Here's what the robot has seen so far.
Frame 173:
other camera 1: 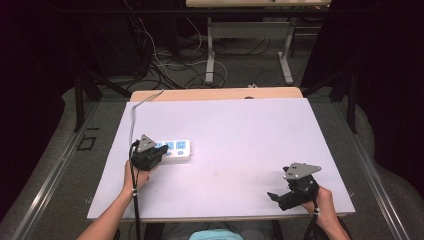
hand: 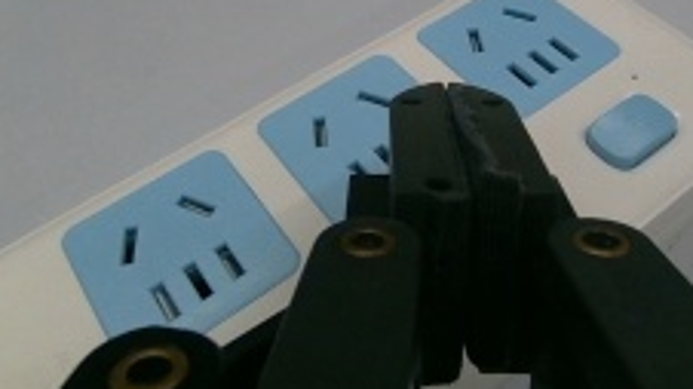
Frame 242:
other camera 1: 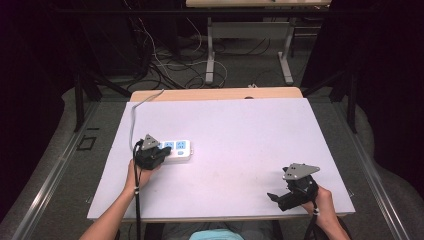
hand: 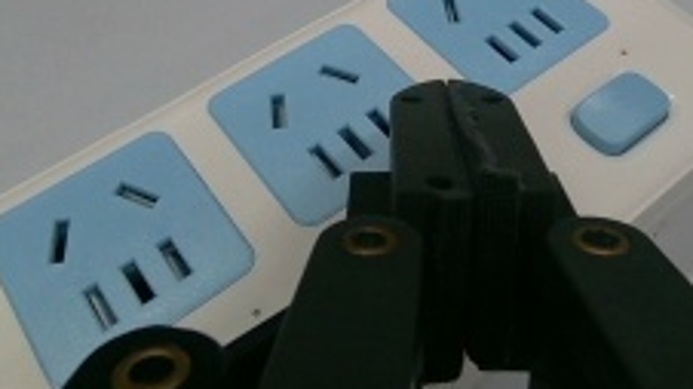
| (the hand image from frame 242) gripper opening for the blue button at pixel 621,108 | 0.012 m |
